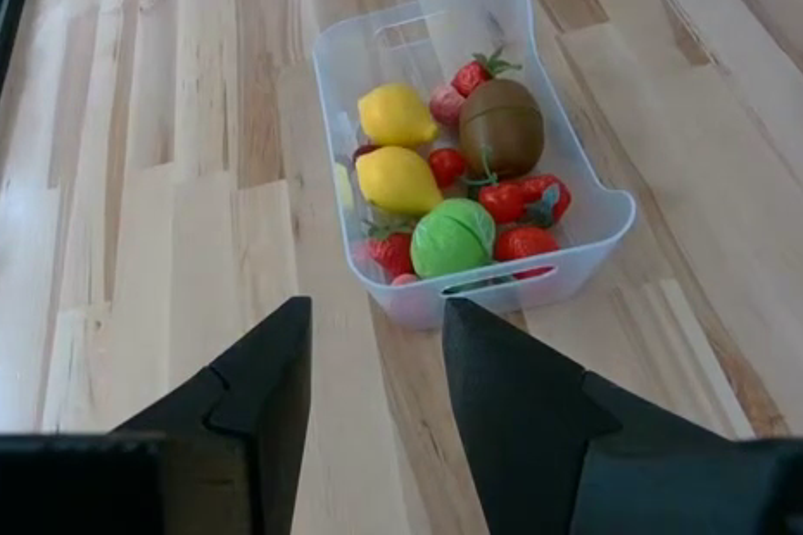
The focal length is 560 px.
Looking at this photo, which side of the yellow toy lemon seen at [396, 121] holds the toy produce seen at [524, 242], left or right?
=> right
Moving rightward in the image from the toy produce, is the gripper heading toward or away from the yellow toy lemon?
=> away from
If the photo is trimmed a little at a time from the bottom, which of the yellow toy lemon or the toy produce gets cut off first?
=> the toy produce
